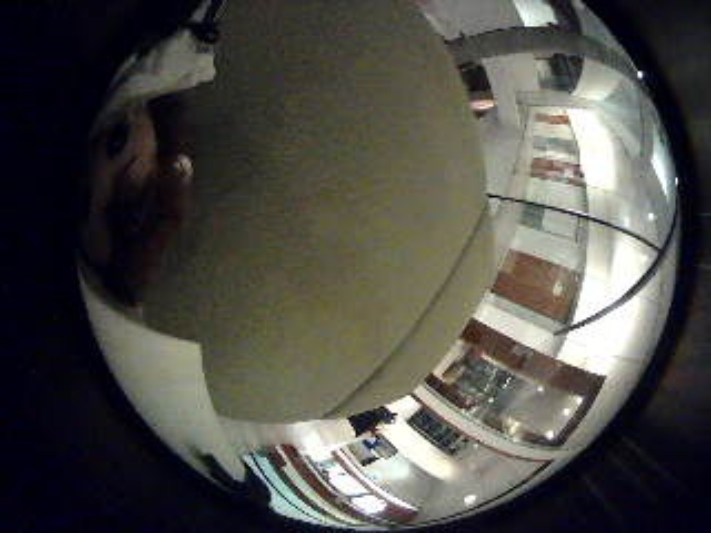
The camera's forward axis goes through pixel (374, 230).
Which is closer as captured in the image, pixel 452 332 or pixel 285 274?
pixel 285 274

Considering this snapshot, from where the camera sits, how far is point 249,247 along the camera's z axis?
4.08 inches

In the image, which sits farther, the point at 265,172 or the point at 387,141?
the point at 387,141

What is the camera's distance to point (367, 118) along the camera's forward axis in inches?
5.43

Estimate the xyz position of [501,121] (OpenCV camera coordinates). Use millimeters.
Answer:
(3449, -2913, 3442)

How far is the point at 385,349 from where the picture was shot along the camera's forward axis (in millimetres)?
257

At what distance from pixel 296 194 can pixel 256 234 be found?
1.66 inches

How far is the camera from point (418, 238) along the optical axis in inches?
8.97

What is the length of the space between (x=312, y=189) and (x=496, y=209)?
264.9 centimetres

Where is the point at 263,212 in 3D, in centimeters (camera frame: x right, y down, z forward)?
(-8.1, -1.0, 10.6)

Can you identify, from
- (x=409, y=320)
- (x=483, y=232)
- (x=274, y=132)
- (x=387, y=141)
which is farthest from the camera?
(x=483, y=232)

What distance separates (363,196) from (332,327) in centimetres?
14.9

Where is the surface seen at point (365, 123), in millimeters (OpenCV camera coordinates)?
(-10, -93, 138)

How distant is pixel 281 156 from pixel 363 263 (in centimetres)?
12.6

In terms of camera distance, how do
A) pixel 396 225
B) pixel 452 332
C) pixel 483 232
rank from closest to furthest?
pixel 396 225 < pixel 483 232 < pixel 452 332

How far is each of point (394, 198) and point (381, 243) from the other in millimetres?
51

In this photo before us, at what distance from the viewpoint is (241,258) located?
100 mm

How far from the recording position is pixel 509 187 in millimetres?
2401

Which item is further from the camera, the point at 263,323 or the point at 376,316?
the point at 376,316

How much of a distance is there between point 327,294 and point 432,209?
0.174 metres

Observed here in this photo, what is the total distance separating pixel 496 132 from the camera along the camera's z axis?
11.090 feet

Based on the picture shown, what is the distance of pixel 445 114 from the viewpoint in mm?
208

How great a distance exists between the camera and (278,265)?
12.0 cm
